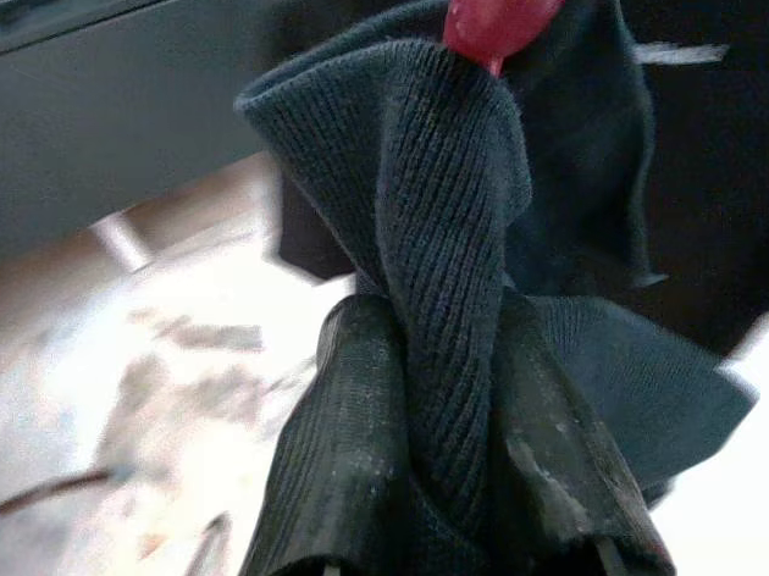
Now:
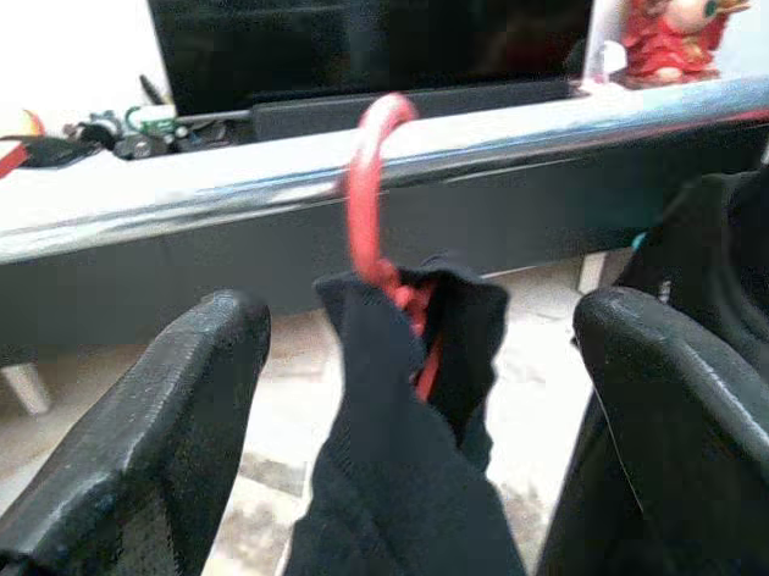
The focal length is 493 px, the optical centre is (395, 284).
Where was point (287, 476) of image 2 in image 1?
[249, 336]
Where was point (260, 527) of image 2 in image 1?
[237, 385]
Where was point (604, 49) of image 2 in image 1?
out of view
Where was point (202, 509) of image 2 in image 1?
on the gripper
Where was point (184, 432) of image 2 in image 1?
on the gripper
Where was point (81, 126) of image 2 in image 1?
out of view
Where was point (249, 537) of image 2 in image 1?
[230, 396]
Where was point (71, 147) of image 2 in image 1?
out of view
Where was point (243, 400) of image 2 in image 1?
on the gripper
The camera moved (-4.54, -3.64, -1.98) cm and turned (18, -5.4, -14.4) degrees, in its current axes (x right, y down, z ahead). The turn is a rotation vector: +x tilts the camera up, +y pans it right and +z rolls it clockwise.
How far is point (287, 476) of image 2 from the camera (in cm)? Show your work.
In image 1: (249, 336)
Lens distortion: small
Corrected for the turn = (249, 336) rotated by (-18, 5.4, 14.4) degrees = (261, 463)
Disparity in x = 261 - 287 = -26 px
Pixels from centre = 261 - 395 = -134 px
Depth = (focal length × move right - pixels from centre × move ahead) / disparity = (493 × (-4.54) - (-134) × (-1.98)) / (-26) = (-2238.22 - 265.32) / (-26) = -2503.54 / (-26) = 96.3 cm
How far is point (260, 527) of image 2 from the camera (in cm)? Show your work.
In image 1: (237, 385)
Lens distortion: small
Corrected for the turn = (237, 385) rotated by (-18, 5.4, 14.4) degrees = (231, 513)
Disparity in x = 231 - 260 = -29 px
Pixels from centre = 231 - 395 = -164 px
Depth = (focal length × move right - pixels from centre × move ahead) / disparity = (493 × (-4.54) - (-164) × (-1.98)) / (-29) = (-2238.22 - 324.72) / (-29) = -2562.94 / (-29) = 88.4 cm
